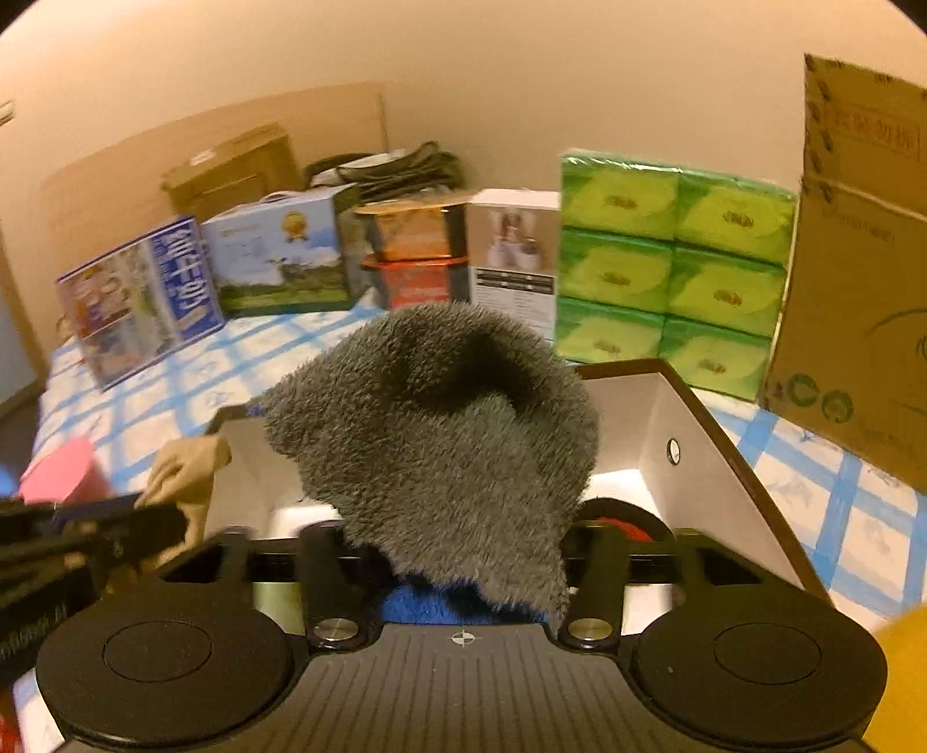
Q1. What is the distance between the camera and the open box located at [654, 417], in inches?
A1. 12.5 in.

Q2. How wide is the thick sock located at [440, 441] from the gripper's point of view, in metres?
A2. 0.074 m.

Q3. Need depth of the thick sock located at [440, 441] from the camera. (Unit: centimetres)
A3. 9.2 cm.

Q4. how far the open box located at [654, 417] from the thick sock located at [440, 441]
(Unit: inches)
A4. 10.9 in.

